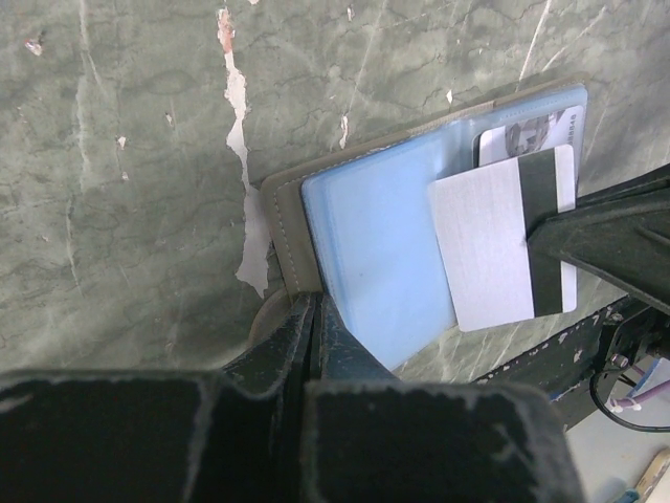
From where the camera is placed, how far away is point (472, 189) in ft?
0.518

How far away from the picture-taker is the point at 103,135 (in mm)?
103

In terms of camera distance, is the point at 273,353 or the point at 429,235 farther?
the point at 429,235

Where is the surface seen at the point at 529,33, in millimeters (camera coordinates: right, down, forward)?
(79, -90, 165)

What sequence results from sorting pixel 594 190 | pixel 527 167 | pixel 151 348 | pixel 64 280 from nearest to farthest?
1. pixel 64 280
2. pixel 151 348
3. pixel 527 167
4. pixel 594 190

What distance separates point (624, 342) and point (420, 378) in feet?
0.722

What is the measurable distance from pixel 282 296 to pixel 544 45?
152 mm

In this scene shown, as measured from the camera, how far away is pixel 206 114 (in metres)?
0.114

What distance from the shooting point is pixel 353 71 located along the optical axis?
13.2cm

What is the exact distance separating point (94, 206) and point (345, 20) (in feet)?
0.298

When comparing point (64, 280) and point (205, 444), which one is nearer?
point (205, 444)

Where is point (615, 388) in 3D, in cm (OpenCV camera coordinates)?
(26.6, 12.7, 38.4)

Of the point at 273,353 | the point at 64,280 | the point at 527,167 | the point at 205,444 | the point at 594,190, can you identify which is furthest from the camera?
the point at 594,190

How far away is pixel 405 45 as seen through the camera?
0.454ft

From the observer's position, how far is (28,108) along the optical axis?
93mm

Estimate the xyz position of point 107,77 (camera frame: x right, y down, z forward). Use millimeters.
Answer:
(-55, -43, 99)

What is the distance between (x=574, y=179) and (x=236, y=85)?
12.6cm

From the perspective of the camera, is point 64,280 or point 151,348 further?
point 151,348

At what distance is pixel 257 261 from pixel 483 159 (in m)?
0.095

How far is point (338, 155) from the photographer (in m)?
0.140

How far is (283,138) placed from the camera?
0.420 ft

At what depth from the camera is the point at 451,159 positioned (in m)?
0.156

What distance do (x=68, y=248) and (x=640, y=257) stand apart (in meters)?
0.194
